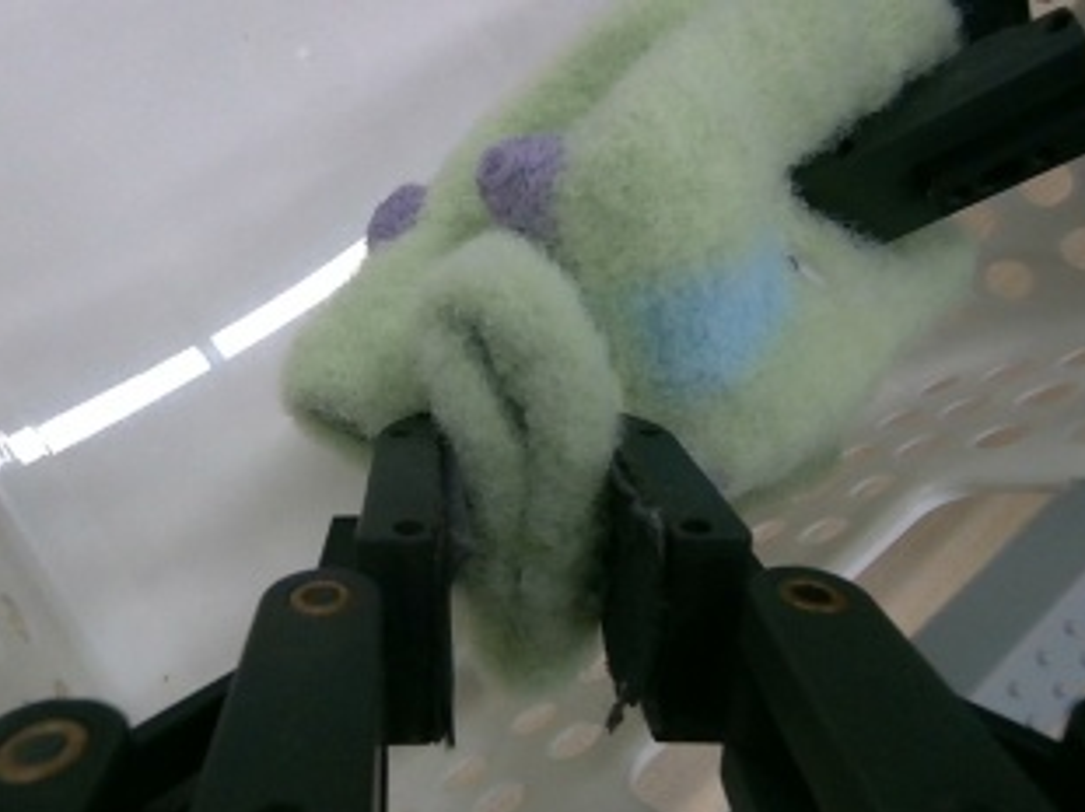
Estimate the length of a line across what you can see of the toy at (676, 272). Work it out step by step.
True span ≈ 6.1 cm
Edge pixels: (523, 92), (824, 447)
Span in pixels = sqrt((824 - 523)^2 + (447 - 92)^2) = 465 px
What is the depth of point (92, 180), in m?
0.149
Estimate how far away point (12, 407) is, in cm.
13.8
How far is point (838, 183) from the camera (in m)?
0.098
